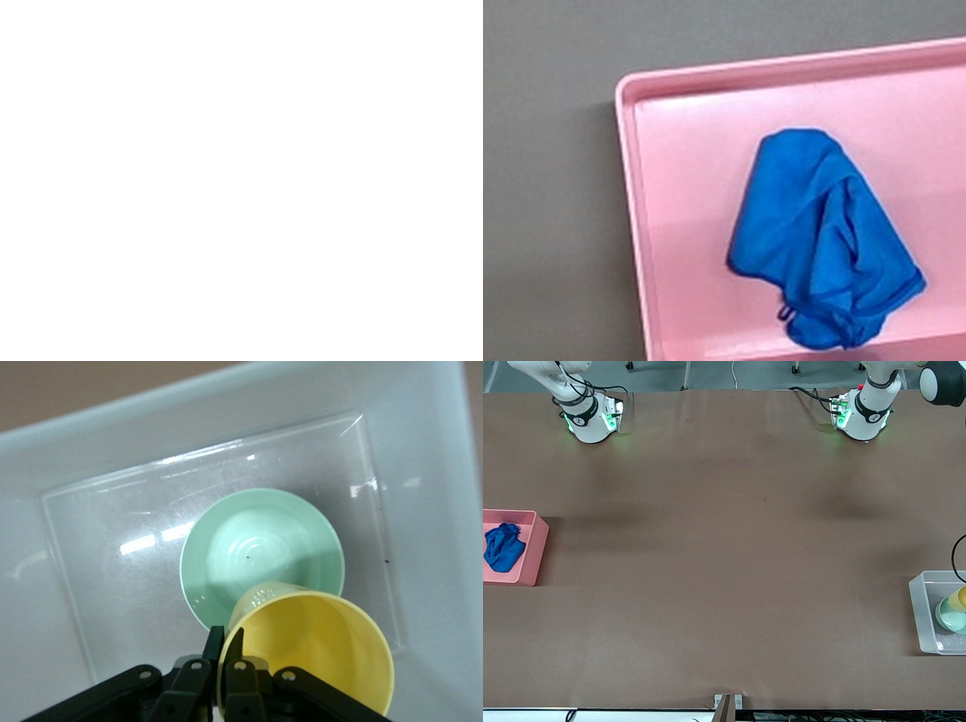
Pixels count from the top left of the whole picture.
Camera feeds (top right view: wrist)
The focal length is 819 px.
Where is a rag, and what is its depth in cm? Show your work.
Pixel: (821, 239)
Endpoints: (753, 169), (883, 322)
Span in pixels = sqrt((883 - 753)^2 + (322 - 169)^2) = 201 px
Real span: about 15.3 cm
Distance = focal length * real span / span in pixels = 819 * 15.3 / 201 = 62.3 cm
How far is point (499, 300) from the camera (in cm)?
64.9
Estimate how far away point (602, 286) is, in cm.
64.9
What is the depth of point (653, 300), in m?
0.640
